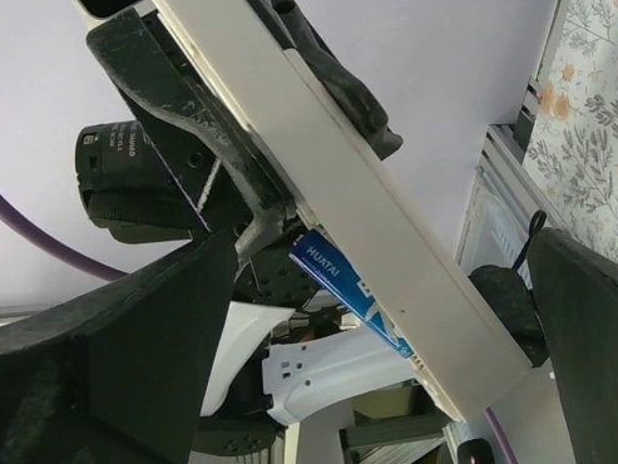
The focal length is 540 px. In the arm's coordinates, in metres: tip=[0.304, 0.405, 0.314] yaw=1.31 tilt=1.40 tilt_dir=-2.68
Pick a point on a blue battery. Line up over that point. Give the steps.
Blue battery: pixel (350, 281)
Going straight down, the gripper lands at: (382, 235)
Gap right in the picture ≈ 0.005 m (measured in the arm's xy plane; from this camera angle, the point appears left of the landing spot)
Gap up in the picture ≈ -0.011 m
Picture right, in the arm's axes = (cos(yaw), sin(yaw)) = (cos(1.31), sin(1.31)) = (0.258, 0.966)
Picture up, in the arm's axes = (-sin(yaw), cos(yaw)) = (-0.966, 0.258)
Move = gap right * picture right + gap up * picture up = 0.005 * (0.258, 0.966) + (-0.011) * (-0.966, 0.258) = (0.012, 0.002) m
New position = tip + move = (0.304, 0.405) + (0.012, 0.002) = (0.316, 0.407) m
Distance to move = sqrt(0.012^2 + 0.002^2) = 0.012 m
Lined up before moving (within 0.02 m)? 0.012 < 0.02, so yes
